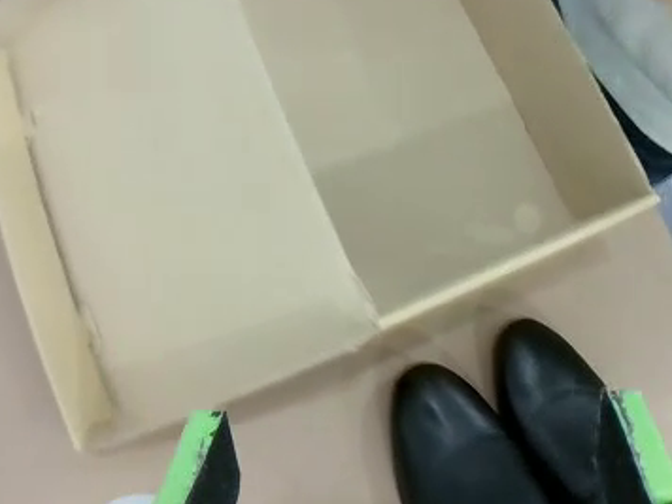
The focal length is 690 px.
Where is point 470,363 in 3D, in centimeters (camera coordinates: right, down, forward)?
(9.4, 7.8, 47.1)

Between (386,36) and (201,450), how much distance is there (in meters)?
0.455

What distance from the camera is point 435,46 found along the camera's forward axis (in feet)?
1.702

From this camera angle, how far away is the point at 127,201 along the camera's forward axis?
0.439m

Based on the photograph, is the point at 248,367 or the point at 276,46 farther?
the point at 276,46

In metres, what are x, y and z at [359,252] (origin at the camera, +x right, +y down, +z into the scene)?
(0.016, 0.000, 0.483)

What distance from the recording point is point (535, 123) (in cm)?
50.0

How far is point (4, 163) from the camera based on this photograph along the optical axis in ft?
1.508

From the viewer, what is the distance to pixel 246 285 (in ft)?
1.254

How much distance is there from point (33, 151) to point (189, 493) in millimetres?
456

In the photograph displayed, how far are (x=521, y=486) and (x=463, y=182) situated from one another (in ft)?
0.719

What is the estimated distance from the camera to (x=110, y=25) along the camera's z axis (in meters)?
0.442

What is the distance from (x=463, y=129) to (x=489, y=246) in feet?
0.298

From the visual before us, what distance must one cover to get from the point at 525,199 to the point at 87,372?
0.338 meters

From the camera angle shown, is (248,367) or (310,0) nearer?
(248,367)

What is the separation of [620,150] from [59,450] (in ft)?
1.439

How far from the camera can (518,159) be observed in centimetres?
50.2

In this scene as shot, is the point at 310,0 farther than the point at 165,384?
Yes

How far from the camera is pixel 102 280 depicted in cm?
45.2

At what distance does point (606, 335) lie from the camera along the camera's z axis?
47.6cm

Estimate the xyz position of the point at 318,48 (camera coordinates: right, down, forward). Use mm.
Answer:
(-14, -157, 516)
